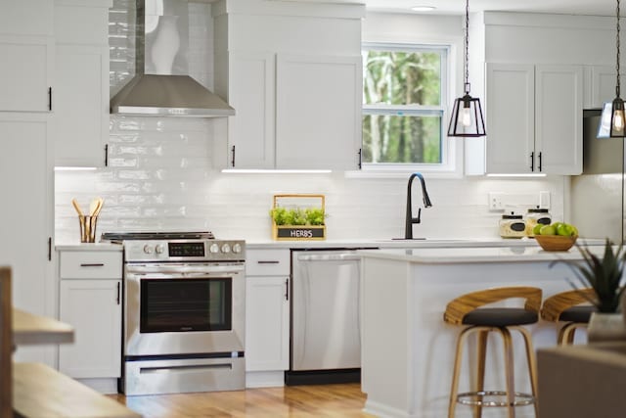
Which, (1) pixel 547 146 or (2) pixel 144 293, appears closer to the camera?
(2) pixel 144 293

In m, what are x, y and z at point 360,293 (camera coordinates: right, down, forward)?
(0.29, 0.51, 6.49)

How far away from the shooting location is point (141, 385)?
21.2ft

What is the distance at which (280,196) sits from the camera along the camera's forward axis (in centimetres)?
734

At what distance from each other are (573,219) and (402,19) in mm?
1985

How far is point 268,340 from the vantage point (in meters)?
6.79

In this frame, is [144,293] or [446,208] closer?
[144,293]

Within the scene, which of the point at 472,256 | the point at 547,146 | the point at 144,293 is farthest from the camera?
the point at 547,146

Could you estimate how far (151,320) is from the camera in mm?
6527

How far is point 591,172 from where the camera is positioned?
7754 mm

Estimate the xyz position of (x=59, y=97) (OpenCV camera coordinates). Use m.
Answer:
(-1.57, -0.69, 6.64)

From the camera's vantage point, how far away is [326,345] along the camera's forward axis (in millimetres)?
6887

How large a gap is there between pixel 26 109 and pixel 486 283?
2895mm

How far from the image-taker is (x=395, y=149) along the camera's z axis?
7.82 m

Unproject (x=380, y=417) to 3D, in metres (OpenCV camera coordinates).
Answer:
(0.35, 1.10, 5.64)

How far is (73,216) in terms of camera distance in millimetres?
6934

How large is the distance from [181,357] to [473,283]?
6.75ft

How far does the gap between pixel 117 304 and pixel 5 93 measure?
142 centimetres

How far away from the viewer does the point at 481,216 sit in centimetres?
784

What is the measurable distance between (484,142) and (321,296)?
1685 millimetres

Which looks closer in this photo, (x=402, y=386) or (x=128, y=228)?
(x=402, y=386)

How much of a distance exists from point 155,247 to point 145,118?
1.05m

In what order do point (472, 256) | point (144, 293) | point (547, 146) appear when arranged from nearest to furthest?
point (472, 256)
point (144, 293)
point (547, 146)
